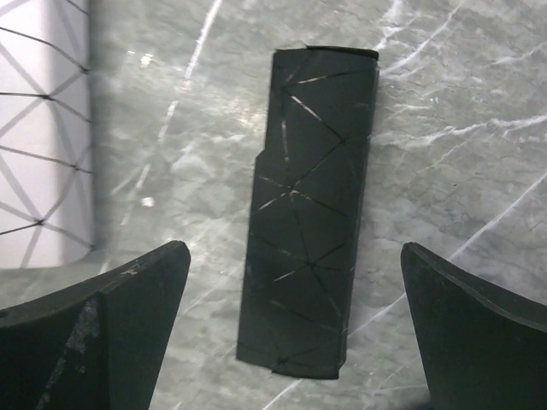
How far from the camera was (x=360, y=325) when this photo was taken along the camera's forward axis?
0.213 m

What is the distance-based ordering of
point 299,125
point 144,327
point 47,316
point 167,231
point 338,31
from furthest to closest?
point 167,231 > point 338,31 > point 299,125 > point 144,327 > point 47,316

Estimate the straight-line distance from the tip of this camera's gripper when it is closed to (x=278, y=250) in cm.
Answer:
3.5

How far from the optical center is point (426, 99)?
196 millimetres

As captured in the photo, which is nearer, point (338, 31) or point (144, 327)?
point (144, 327)

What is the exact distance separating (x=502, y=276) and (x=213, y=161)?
177mm

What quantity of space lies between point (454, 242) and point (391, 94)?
0.090 meters

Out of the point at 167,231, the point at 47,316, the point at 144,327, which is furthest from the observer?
the point at 167,231

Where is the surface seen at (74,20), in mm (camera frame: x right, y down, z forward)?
(-106, -99, 207)

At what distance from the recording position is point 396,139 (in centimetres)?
20.1

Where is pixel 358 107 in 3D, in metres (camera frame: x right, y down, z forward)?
(0.040, -0.046, 0.171)

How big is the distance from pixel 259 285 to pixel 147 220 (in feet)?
0.277

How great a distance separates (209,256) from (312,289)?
0.071 metres

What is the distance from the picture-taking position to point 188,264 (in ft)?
0.533

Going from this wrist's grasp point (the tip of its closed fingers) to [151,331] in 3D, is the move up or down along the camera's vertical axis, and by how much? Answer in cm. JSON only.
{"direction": "down", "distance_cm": 2.2}

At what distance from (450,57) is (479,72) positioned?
18 millimetres

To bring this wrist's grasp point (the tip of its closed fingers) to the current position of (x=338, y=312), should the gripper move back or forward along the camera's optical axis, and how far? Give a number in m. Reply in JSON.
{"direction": "forward", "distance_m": 0.034}

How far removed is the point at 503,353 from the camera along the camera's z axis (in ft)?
0.224

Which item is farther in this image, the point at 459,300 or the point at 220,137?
the point at 220,137

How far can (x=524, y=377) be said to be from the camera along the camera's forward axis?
62mm

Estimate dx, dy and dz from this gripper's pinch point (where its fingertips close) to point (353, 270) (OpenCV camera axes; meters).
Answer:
(0.034, 0.016, 0.041)

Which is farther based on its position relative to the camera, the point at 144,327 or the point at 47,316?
the point at 144,327

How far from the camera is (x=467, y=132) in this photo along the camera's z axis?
194 mm

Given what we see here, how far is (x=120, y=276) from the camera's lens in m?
0.108

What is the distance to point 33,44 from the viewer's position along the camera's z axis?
7.52 inches

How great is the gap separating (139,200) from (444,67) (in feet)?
0.620

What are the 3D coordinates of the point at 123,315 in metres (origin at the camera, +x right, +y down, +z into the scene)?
(-0.040, 0.030, 0.104)
